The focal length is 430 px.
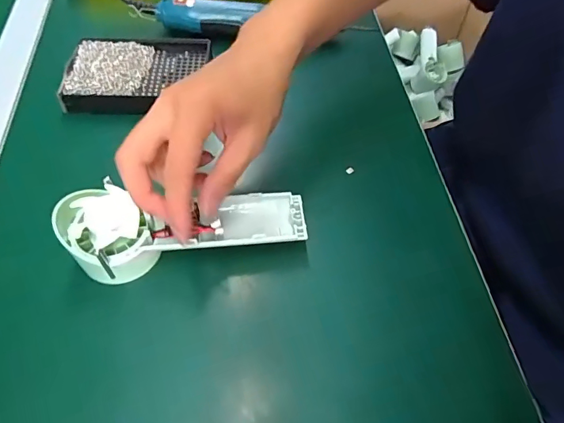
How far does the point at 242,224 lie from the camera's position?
335 mm

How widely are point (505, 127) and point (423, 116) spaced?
2.259ft

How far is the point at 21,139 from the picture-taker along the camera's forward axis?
1.374 feet

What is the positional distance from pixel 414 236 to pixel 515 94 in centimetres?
13.5

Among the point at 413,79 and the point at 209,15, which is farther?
the point at 413,79

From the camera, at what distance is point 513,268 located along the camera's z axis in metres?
0.36

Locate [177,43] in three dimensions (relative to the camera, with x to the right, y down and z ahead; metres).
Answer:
(-0.111, -0.179, 0.453)

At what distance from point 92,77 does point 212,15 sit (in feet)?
0.49

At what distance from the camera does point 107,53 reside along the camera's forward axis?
17.07 inches

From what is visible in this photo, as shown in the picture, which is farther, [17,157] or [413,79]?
[413,79]

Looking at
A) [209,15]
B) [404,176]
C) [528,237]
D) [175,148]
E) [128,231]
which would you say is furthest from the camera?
[209,15]

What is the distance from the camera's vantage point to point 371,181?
381mm

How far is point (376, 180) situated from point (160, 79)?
0.788 ft

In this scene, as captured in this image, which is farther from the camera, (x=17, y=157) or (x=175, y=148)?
(x=17, y=157)

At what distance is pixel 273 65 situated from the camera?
30.1cm

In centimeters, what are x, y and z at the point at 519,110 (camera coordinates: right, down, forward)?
(18.1, -7.7, 32.4)

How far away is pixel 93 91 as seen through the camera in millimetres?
406

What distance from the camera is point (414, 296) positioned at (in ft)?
1.22

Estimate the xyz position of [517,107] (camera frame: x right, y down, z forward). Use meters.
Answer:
(0.181, -0.080, 0.328)

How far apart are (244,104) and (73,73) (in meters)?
0.23

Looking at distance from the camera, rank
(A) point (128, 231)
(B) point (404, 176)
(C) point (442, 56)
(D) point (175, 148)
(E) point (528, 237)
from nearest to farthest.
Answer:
(D) point (175, 148) → (A) point (128, 231) → (E) point (528, 237) → (B) point (404, 176) → (C) point (442, 56)

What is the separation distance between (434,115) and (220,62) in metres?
0.83

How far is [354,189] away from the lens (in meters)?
0.38
